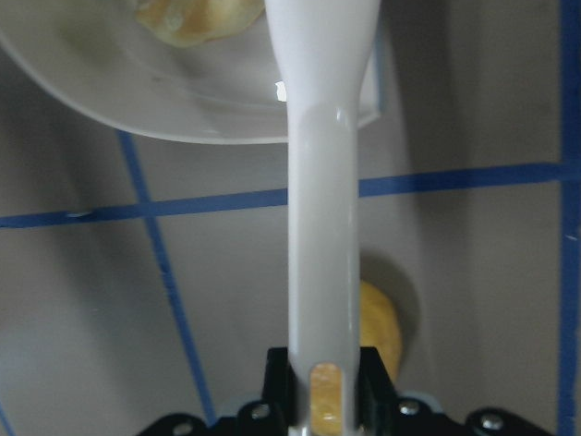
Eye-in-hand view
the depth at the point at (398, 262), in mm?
approx. 242 millimetres
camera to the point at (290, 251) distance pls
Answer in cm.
approx. 14.3 centimetres
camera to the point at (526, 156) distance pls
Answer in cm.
approx. 20.4 centimetres
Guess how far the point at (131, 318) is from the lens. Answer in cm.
approx. 31.7 centimetres
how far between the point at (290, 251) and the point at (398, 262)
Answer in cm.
approx. 11.7 centimetres
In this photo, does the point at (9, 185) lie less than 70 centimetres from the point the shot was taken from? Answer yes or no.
yes
